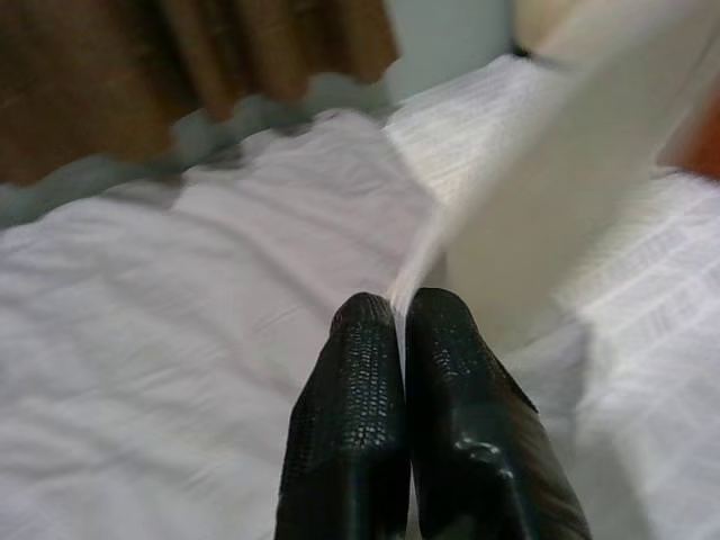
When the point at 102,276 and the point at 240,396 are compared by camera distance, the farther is the point at 102,276.
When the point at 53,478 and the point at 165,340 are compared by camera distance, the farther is the point at 165,340.
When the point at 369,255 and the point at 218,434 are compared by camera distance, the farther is the point at 369,255.
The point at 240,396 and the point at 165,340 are 142 millimetres apart.
